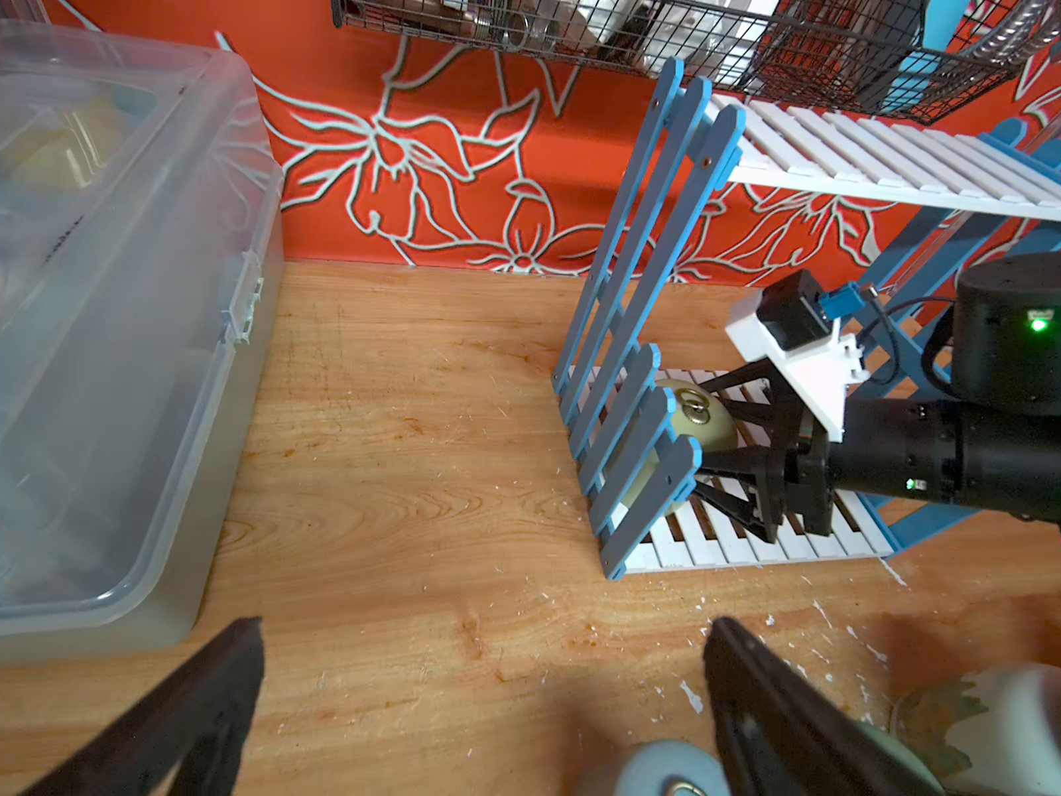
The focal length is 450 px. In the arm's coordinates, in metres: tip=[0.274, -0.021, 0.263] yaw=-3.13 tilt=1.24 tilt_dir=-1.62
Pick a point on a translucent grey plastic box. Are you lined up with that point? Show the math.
Translucent grey plastic box: at (58, 175)
Spot straight below the gripper: (415, 769)
Gap right in the picture ≈ -0.231 m
Gap up in the picture ≈ 0.223 m
Picture right, in the arm's axes = (cos(yaw), sin(yaw)) = (cos(-3.13), sin(-3.13)) = (-1.000, -0.012)
Picture up, in the arm's axes = (-sin(yaw), cos(yaw)) = (0.012, -1.000)
Move = gap right × picture right + gap up × picture up = -0.231 × (-1.000, -0.012) + 0.223 × (0.012, -1.000) = (0.234, -0.220) m
New position = tip + move = (0.274, -0.021) + (0.234, -0.220) = (0.508, -0.241) m
Distance to move = √(0.234² + (-0.220)²) = 0.321 m
Lined up (within 0.02 m)? 0.321 ≥ 0.02, so no
